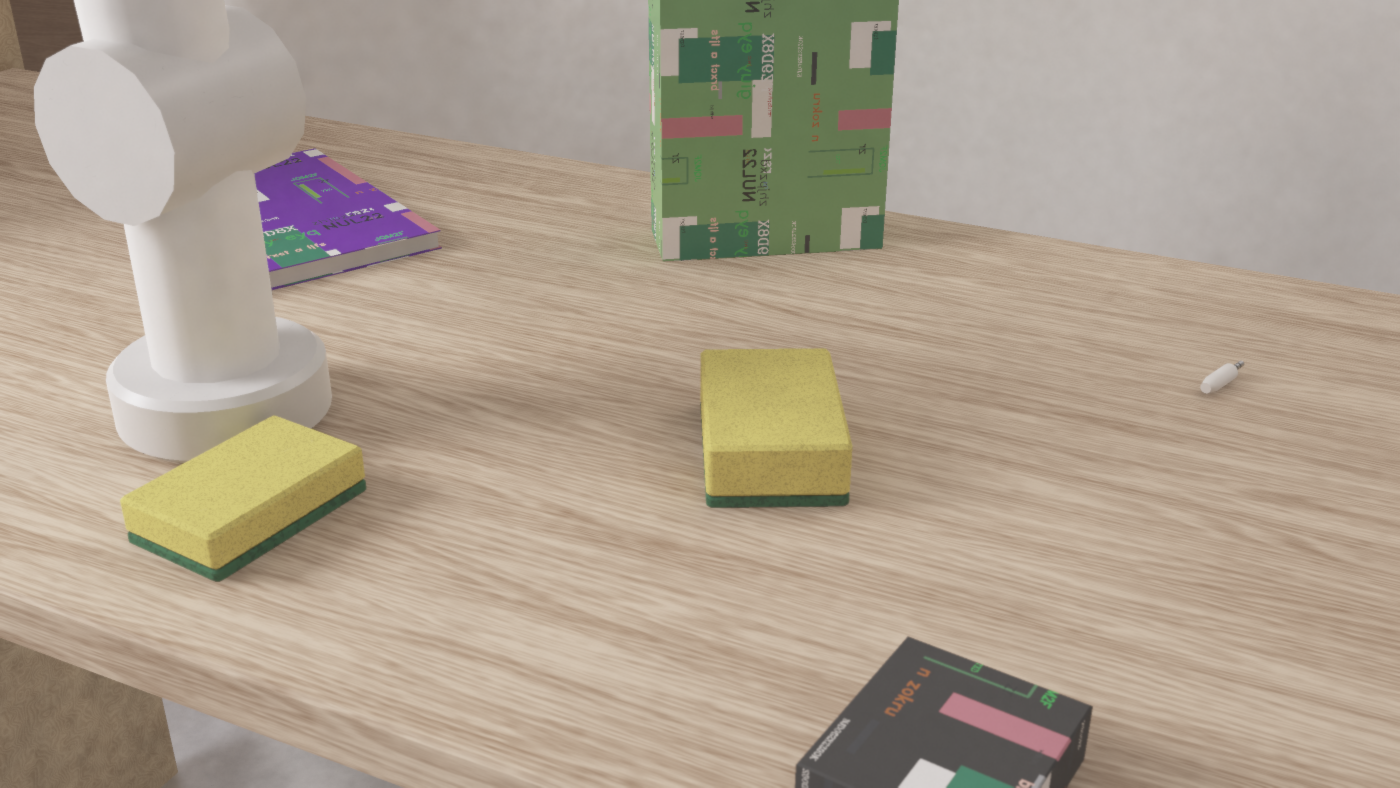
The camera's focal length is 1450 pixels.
As far as I can tell, pixel column 1321, row 43 is 104 cm from the camera.
As far as I can tell, pixel column 1066, row 545 is 65 cm from the camera.
As far as I can tell, the plug at pixel column 1221, row 377 is 78 cm from the camera.
As far as I can tell, the sponge at pixel column 773, row 429 is 68 cm from the camera.
As far as I can tell, pixel column 803, row 204 is 94 cm from the camera.
As far as I can tell, pixel column 221, row 762 is 179 cm from the camera.
Pixel column 1209, row 322 sits 86 cm from the camera.
Pixel column 761, row 78 has a depth from the camera of 90 cm.
